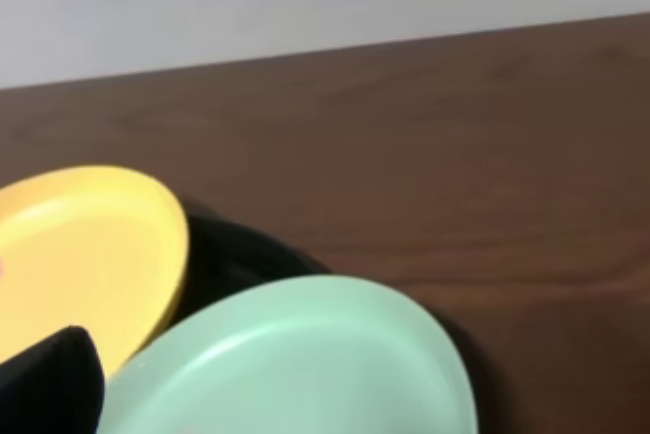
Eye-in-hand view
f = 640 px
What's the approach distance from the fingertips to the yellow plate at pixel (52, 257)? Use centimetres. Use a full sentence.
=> The remaining forward travel before the fingers are even with the yellow plate at pixel (52, 257) is 24.6cm.
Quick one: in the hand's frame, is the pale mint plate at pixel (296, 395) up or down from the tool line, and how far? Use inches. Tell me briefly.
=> It's 5.6in down.
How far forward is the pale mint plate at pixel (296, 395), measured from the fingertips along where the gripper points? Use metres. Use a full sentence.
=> Ignoring sideways offset, the pale mint plate at pixel (296, 395) is ahead of the fingertips along the tool axis by 0.130m.
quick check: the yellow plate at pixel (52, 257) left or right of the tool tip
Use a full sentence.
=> From the hand's current position, the yellow plate at pixel (52, 257) is to the left.
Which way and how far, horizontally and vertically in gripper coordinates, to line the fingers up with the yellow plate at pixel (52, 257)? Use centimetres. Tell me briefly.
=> The gripper should go 21.1cm left and 15.6cm down.
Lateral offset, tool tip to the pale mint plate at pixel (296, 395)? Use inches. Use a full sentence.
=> Centering the tool tip on the pale mint plate at pixel (296, 395) calls for a sideways translation of 1.7in left.
